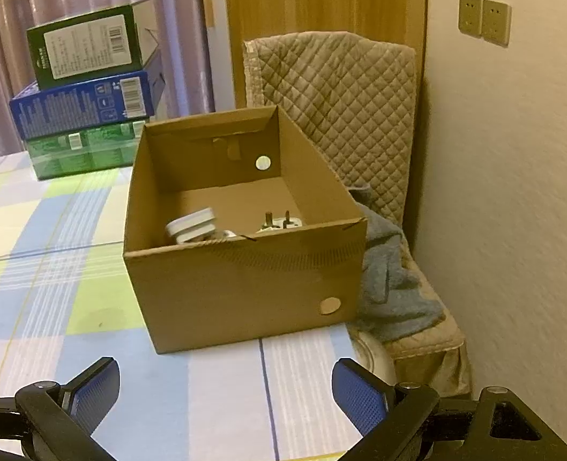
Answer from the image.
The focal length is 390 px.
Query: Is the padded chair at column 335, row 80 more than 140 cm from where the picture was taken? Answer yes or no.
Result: No.
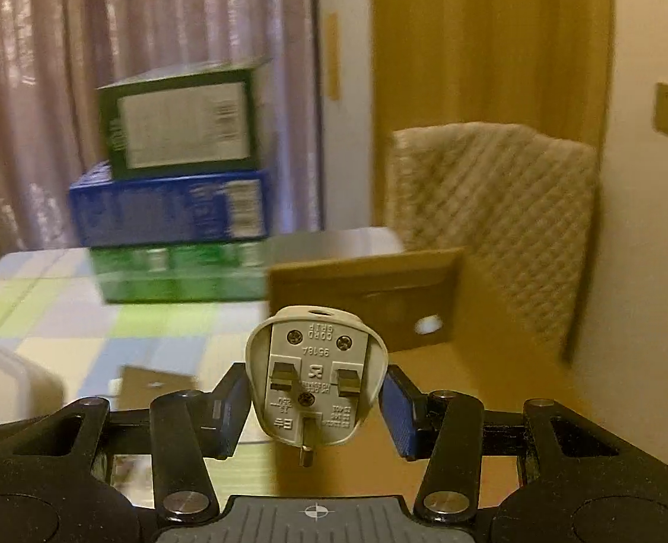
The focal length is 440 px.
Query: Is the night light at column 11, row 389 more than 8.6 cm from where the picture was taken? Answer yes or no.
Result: Yes.
